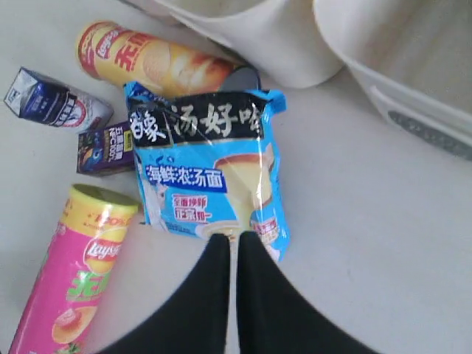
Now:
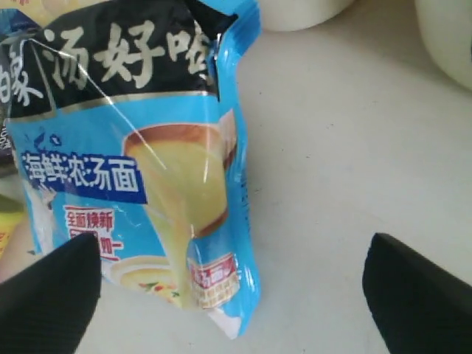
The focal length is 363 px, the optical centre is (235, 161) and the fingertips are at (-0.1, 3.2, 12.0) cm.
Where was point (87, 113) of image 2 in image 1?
[193, 147]
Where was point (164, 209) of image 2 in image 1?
[237, 195]
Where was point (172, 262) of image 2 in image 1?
[240, 223]
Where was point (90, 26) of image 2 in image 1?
[196, 105]
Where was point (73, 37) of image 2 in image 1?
[188, 110]
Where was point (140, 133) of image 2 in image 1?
[226, 159]
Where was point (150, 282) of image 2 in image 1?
[227, 234]
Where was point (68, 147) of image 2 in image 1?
[179, 163]
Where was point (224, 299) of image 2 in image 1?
[271, 240]
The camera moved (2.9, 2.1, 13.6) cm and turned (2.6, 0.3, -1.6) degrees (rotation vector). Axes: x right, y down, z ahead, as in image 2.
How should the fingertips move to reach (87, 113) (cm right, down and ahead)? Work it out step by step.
Same point in image 1: (193, 147)
Lens distortion: small
Corrected for the turn = (193, 147) rotated by (-2.6, -0.3, 1.6) degrees = (191, 162)
Shift in x = 191 - 87 = 104 px
Pixels from centre = 191 - 235 = -44 px
Depth = (focal length * move right - pixels from centre * move ahead) / shift = (363 * 2.9 - (-44) * 13.6) / 104 = (1052.7 - (-598.4)) / 104 = 1651.1 / 104 = 15.9 cm
Right of the camera = (x - centre x) * depth / focal length = (87 - 235) * 15.9 / 363 = -6.5 cm
Down from the camera = (y - centre y) * depth / focal length = (113 - 161) * 15.9 / 363 = -2.1 cm
Offset = (right, down, depth) - fingertips = (-6.5, -2.1, 15.9) - (-0.1, 3.2, 12.0) = (-6.4, -5.3, 3.9) cm
Is that point where the fingertips would close? no
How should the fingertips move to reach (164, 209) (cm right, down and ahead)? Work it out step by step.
Same point in image 1: (237, 195)
Lens distortion: small
Corrected for the turn = (237, 195) rotated by (-2.6, -0.3, 1.6) degrees = (234, 212)
Shift in x = 234 - 164 = 70 px
Pixels from centre = 234 - 235 = -1 px
Depth = (focal length * move right - pixels from centre * move ahead) / shift = (363 * 2.9 - (-1) * 13.6) / 70 = (1052.7 - (-13.6)) / 70 = 1066.3 / 70 = 15.2 cm
Right of the camera = (x - centre x) * depth / focal length = (164 - 235) * 15.2 / 363 = -3.0 cm
Down from the camera = (y - centre y) * depth / focal length = (209 - 161) * 15.2 / 363 = 2.0 cm
Offset = (right, down, depth) - fingertips = (-3.0, 2.0, 15.2) - (-0.1, 3.2, 12.0) = (-2.9, -1.2, 3.2) cm
Is that point where the fingertips would close? no
